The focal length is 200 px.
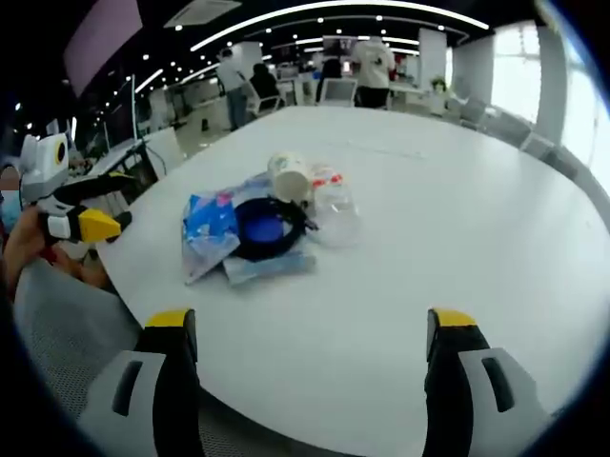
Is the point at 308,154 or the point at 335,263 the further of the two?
the point at 308,154

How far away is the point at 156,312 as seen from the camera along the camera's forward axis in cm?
19.0

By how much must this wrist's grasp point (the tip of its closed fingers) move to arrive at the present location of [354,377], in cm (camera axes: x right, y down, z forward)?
(2.8, 8.0, 1.0)

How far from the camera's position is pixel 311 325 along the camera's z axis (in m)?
0.182

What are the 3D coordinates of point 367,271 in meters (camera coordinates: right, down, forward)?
(0.067, 0.054, 0.222)

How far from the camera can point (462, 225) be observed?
25.8 cm

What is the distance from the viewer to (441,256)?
0.222m

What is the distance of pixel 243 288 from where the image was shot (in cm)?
21.8

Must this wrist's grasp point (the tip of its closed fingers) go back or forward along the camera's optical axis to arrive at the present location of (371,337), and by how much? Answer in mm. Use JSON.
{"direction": "forward", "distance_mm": 38}

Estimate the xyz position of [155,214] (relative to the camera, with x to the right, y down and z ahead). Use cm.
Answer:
(-34.1, -2.2, 35.6)

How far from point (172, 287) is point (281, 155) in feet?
0.867

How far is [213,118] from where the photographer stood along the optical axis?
3.882m

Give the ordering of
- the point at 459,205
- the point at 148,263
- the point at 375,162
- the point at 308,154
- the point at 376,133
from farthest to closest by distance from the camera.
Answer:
the point at 376,133, the point at 308,154, the point at 375,162, the point at 459,205, the point at 148,263

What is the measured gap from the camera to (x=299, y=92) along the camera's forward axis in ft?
10.572

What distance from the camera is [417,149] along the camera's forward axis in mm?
476

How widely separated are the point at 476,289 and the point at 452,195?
20.6 centimetres

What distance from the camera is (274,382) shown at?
14.0 centimetres

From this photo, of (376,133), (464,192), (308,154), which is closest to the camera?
(464,192)

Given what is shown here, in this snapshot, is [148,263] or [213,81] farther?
[213,81]

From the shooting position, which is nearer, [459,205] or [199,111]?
[459,205]

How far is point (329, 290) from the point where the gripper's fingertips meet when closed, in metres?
0.084

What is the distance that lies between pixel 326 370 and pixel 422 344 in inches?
3.79

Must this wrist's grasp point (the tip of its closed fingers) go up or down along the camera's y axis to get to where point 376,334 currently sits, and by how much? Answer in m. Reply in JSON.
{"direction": "down", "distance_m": 0.050}

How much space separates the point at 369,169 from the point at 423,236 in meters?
0.199

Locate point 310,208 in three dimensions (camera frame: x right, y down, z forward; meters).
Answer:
(0.001, -0.024, 0.284)

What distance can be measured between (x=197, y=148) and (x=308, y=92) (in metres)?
2.888

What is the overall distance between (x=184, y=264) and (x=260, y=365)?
0.179m
